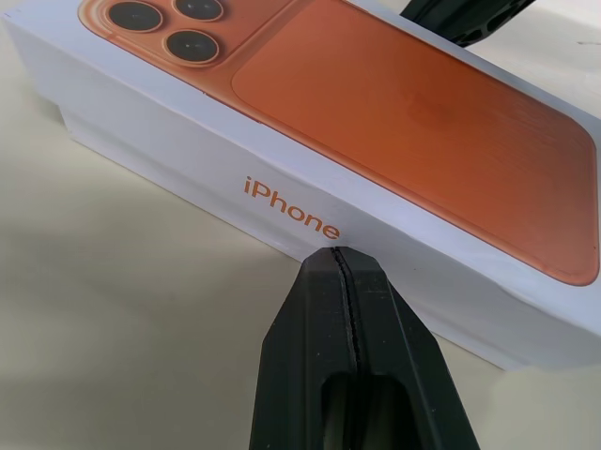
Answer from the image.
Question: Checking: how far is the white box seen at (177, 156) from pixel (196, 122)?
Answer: about 1.8 centimeters

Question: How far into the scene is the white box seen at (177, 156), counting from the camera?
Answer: about 9.9 centimeters

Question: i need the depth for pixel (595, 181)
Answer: about 10.8 centimeters

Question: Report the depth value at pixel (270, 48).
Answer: about 10.1 centimeters

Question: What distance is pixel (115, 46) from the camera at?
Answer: about 9.0 centimeters

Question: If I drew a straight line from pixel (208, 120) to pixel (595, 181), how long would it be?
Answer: about 11.2 centimeters

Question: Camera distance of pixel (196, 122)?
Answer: about 8.4 centimeters

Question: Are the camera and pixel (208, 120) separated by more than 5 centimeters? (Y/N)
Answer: Y

